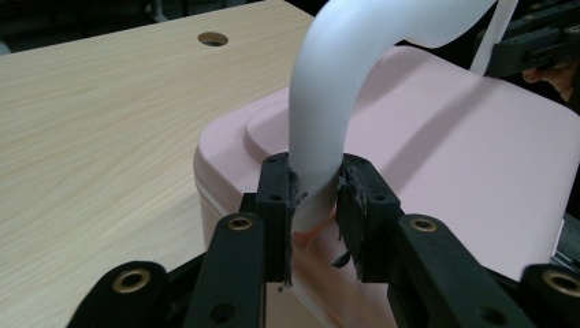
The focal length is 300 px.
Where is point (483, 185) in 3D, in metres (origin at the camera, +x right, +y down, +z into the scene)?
(0.099, 0.011, 0.150)

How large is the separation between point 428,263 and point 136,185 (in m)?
0.289

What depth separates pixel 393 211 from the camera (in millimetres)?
75

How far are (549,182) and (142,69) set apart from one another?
0.446 meters

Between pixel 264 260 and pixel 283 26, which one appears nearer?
pixel 264 260

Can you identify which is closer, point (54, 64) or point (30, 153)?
point (30, 153)

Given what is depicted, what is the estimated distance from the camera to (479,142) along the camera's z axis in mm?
174

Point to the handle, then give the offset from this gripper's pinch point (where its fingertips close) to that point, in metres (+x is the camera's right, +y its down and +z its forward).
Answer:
(328, 123), offset (0.001, -0.018, -0.033)

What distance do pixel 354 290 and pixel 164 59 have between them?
1.455 feet

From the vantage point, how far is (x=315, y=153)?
87mm

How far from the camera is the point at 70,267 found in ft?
0.752

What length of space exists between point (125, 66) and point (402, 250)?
44.6 centimetres

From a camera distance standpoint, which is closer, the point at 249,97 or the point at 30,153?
the point at 30,153

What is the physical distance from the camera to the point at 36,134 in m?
0.303

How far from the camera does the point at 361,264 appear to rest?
0.075m

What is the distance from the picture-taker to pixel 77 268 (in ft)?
0.752

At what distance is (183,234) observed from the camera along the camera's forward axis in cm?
26.4

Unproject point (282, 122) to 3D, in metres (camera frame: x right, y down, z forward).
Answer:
(-0.004, -0.022, 0.153)
